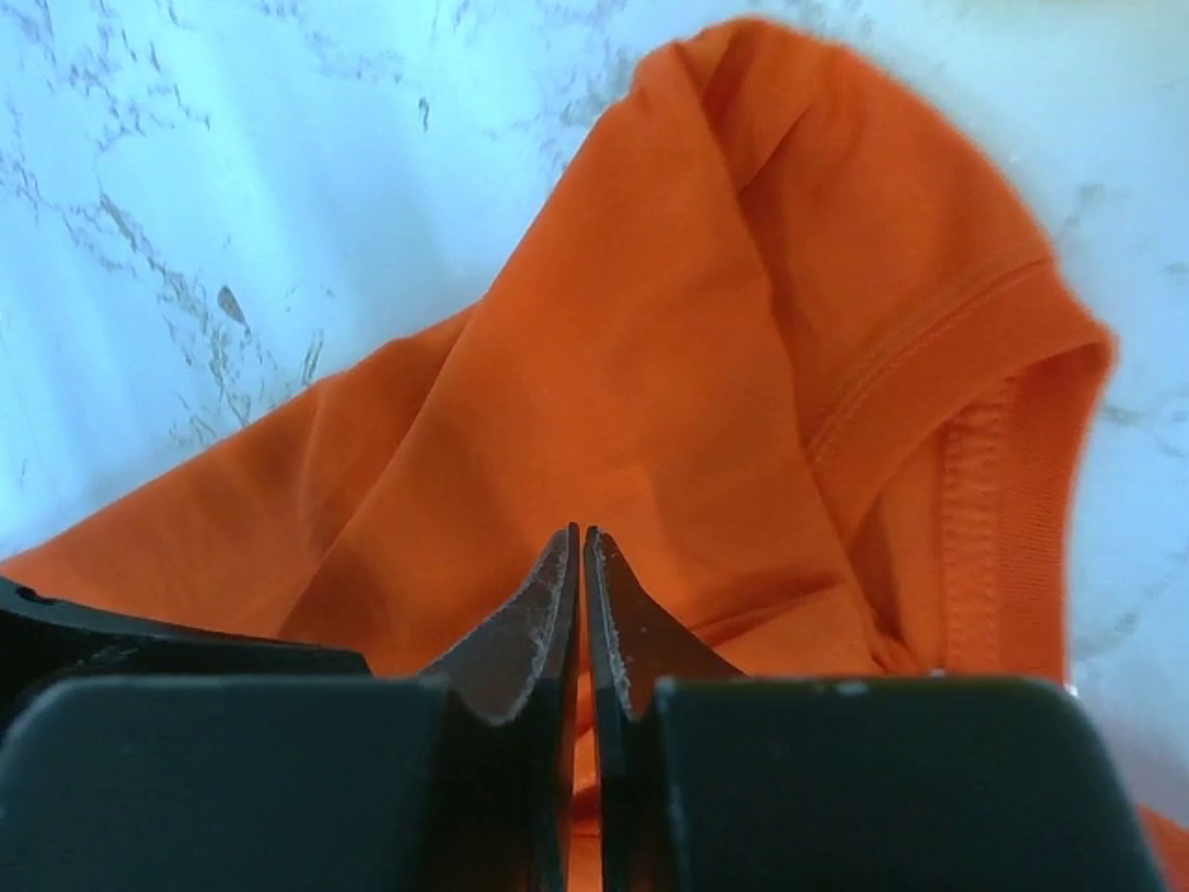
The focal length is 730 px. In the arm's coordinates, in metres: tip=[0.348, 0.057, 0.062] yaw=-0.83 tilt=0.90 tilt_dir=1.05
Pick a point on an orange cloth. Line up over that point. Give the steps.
Orange cloth: pixel (783, 344)
Spot straight below the gripper: (634, 527)
Error right in the picture ≈ 0.036 m
Error up in the picture ≈ 0.043 m
Picture right, in the arm's axes = (cos(yaw), sin(yaw)) = (cos(-0.83), sin(-0.83)) = (0.675, -0.738)
Picture up, in the arm's axes = (-sin(yaw), cos(yaw)) = (0.738, 0.675)
Move = error right * picture right + error up * picture up = 0.036 * (0.675, -0.738) + 0.043 * (0.738, 0.675) = (0.056, 0.002) m
Target = tip + move = (0.348, 0.057) + (0.056, 0.002) = (0.404, 0.059) m
Distance to move = sqrt(0.056^2 + 0.002^2) = 0.056 m
Lined up before moving (within 0.02 m)? 0.056 >= 0.02, so no
